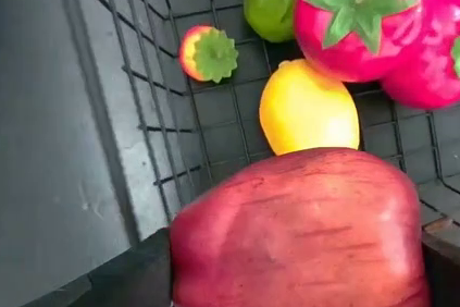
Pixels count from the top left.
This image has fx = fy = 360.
From the camera's view, which of the two is not the leftmost: the red tomato at (351, 63) or the small red-green fruit at (209, 53)?
=> the red tomato
After img = np.fliplr(img), which side of the red tomato at (351, 63) is the small red-green fruit at (209, 53) on, left or right?
=> right
In pixel coordinates with the origin at the top-left and y increasing downward, which has the smaller y value: the yellow fruit at (308, 114) or the red tomato at (351, 63)?
=> the red tomato
Sorting by position in the frame with the highest in the image listed first, which of the yellow fruit at (308, 114) or the small red-green fruit at (209, 53) comes first?
=> the small red-green fruit
